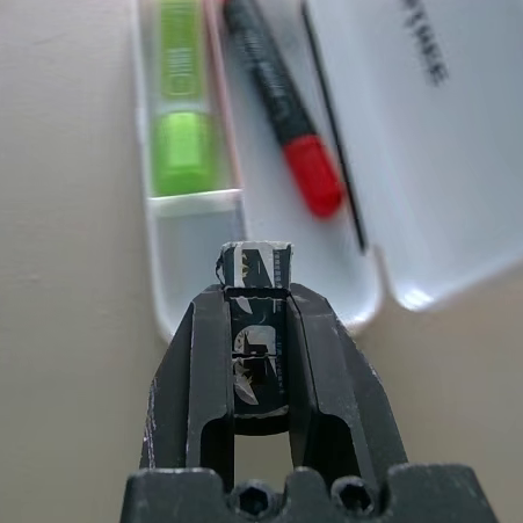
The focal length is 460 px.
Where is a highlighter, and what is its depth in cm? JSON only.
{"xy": [186, 167], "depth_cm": 17.7}
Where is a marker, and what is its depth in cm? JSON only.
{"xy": [314, 173], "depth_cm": 17.3}
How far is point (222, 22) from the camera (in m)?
0.21
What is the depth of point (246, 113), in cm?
19.4
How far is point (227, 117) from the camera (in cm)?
19.2
